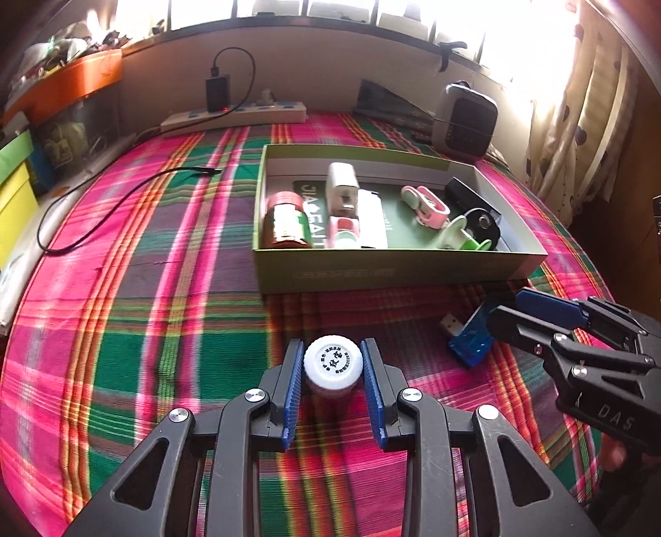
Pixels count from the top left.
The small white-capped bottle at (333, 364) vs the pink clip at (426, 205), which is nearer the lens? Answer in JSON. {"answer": "small white-capped bottle"}
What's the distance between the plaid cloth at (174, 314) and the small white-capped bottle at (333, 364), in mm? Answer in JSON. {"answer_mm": 99}
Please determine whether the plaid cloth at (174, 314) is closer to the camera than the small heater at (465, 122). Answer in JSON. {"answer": true}
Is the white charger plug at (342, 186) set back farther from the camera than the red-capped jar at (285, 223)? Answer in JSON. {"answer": true}
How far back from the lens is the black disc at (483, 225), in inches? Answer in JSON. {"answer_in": 7.3}
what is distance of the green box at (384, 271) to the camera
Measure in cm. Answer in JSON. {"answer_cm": 14.5}
